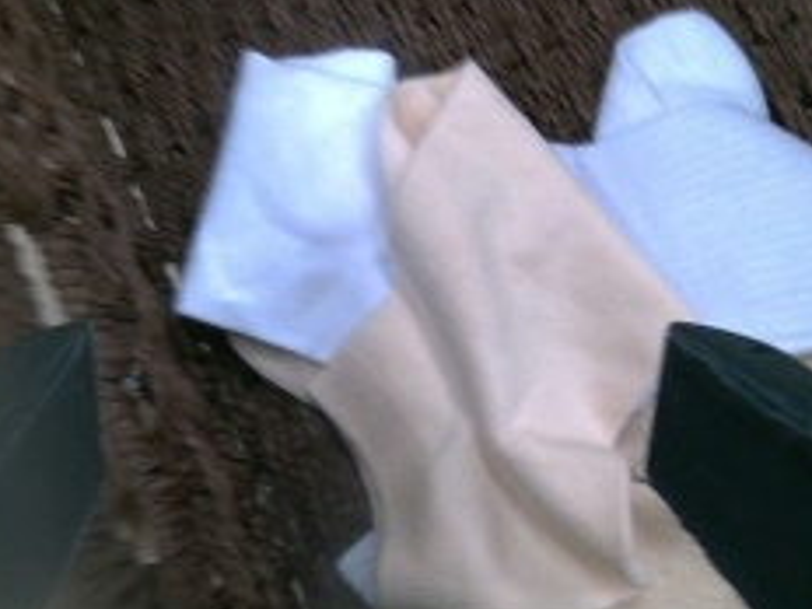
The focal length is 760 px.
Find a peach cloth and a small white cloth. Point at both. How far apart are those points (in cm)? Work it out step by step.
Peach cloth: pixel (512, 425), depth: about 17.3 cm
Small white cloth: pixel (302, 215), depth: about 20.5 cm
Offset across the image: about 7.1 cm
Depth offset = 20.5 - 17.3 = 3.2 cm
Distance = sqrt(offset across the image^2 + depth offset^2) = sqrt(7.1^2 + 3.2^2) = 7.8 cm
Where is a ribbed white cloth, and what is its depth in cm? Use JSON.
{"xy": [775, 229], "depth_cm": 17.7}
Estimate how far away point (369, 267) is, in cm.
20.5
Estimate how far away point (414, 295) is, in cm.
19.2
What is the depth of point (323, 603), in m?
0.209
